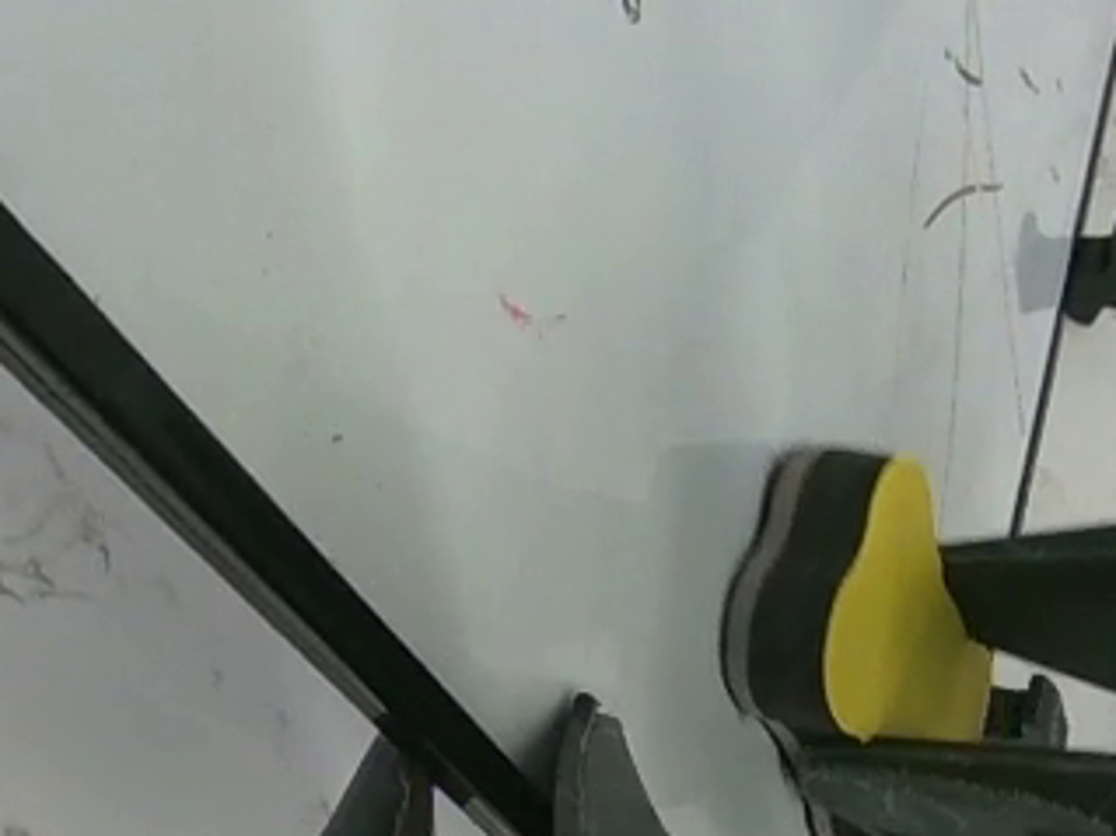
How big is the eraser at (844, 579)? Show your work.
Actual span ~ 4.1 cm
Edges: (825, 450), (869, 737)
Span in pixels = sqrt((869 - 825)**2 + (737 - 450)**2) = 290 px
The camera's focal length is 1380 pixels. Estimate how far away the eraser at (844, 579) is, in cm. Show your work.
Depth = focal length * actual span / span in pixels = 1380 * 4.1 / 290 = 19.5 cm
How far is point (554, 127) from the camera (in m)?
0.131
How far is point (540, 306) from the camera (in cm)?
13.1
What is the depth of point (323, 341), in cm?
10.4
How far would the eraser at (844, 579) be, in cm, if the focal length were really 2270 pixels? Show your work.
Depth = focal length * actual span / span in pixels = 2270 * 4.1 / 290 = 32.1 cm
